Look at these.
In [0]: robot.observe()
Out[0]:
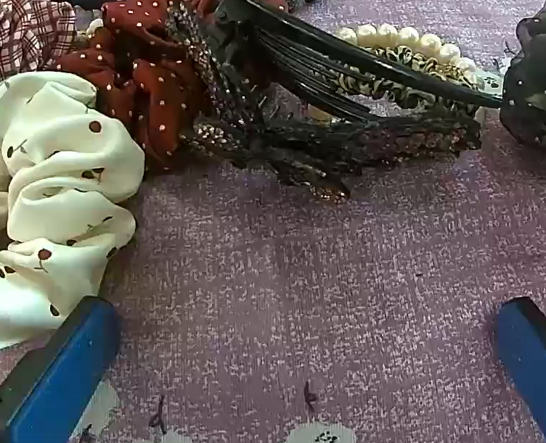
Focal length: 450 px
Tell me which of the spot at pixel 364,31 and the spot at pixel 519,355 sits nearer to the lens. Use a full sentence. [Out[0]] Weighing the spot at pixel 364,31 against the spot at pixel 519,355 for camera distance, the nearer is the spot at pixel 519,355.
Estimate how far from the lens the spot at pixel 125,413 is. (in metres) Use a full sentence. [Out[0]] The spot at pixel 125,413 is at a depth of 0.106 metres.
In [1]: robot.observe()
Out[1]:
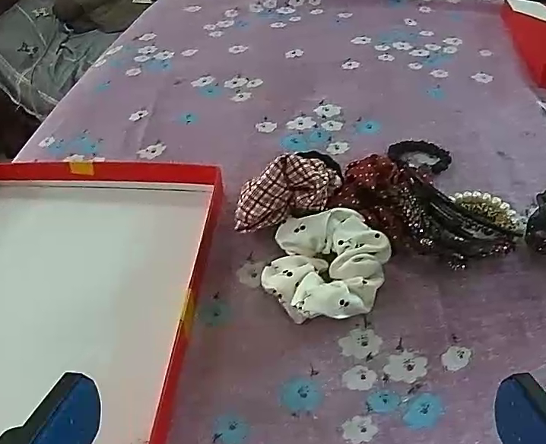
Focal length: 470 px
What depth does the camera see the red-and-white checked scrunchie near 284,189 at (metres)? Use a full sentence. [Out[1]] Seen from the camera, the red-and-white checked scrunchie near 284,189 lies at a depth of 0.319 metres.
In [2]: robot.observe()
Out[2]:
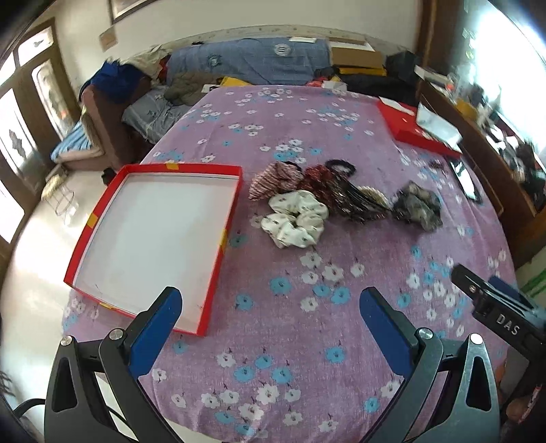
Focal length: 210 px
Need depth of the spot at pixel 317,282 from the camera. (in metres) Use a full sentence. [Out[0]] The spot at pixel 317,282 lies at roughly 0.121 metres from the camera.
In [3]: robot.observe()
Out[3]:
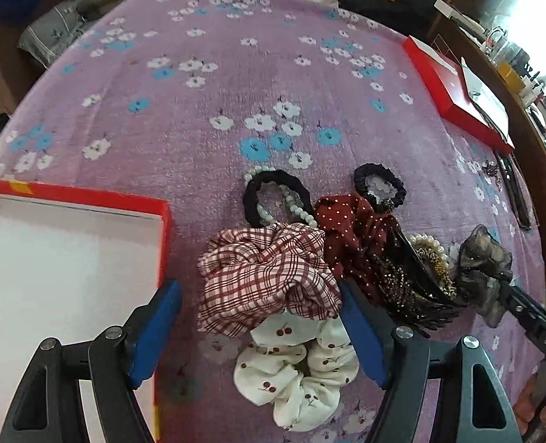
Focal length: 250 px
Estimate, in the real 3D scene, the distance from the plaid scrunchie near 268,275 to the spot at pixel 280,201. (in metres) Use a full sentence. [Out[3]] The estimated distance from the spot at pixel 280,201 to the plaid scrunchie near 268,275 is 0.095 metres.
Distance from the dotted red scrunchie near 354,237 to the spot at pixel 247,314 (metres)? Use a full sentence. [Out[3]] The actual distance between the spot at pixel 247,314 and the dotted red scrunchie near 354,237 is close to 0.095 metres.
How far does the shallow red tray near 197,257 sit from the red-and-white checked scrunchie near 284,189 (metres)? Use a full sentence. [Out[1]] A straight line from the red-and-white checked scrunchie near 284,189 to the shallow red tray near 197,257 would be 0.078 metres long.
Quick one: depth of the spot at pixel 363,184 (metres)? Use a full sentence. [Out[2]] Looking through the camera, the spot at pixel 363,184 is about 0.352 metres away.
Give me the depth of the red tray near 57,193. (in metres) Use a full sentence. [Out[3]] The camera sees the red tray near 57,193 at a depth of 0.132 metres.
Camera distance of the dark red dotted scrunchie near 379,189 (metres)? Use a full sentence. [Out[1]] The distance from the camera to the dark red dotted scrunchie near 379,189 is 0.364 metres.
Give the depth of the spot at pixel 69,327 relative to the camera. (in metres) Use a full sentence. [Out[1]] The estimated depth of the spot at pixel 69,327 from the camera is 0.317 metres.
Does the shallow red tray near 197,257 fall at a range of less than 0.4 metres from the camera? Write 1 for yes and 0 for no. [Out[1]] 1
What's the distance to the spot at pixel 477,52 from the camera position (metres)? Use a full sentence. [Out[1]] Looking through the camera, the spot at pixel 477,52 is about 0.562 metres away.
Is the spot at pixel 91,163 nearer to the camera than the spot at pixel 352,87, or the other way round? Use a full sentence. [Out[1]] Of the two, the spot at pixel 352,87 and the spot at pixel 91,163, the one nearest the camera is the spot at pixel 91,163.
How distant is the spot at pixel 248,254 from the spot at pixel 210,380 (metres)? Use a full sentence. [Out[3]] Measured point to point, the spot at pixel 210,380 and the spot at pixel 248,254 are 0.095 metres apart.
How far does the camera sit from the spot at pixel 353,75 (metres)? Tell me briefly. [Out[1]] The spot at pixel 353,75 sits 0.532 metres from the camera.
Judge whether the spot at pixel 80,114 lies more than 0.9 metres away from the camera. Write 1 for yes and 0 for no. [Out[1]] 0
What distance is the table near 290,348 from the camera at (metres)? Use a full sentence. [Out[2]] Seen from the camera, the table near 290,348 lies at a depth of 0.210 metres.
